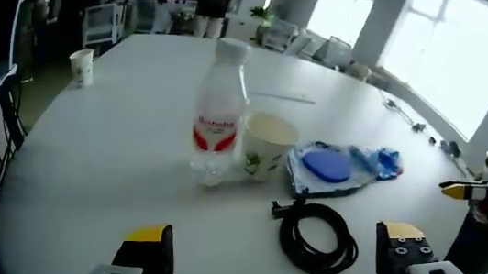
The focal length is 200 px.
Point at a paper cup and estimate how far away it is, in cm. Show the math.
Position in the image: (270, 133)
Edges: (270, 114), (270, 176)
Apparent size = 176 - 114 = 62 px
Real size ≈ 8.7 cm
Distance = focal length × real size / apparent size = 200 × 8.7 / 62 = 28.1 cm
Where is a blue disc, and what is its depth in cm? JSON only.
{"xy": [328, 165], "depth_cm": 34.3}
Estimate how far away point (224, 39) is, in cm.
15.4
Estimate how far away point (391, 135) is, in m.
0.65
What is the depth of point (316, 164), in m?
0.33
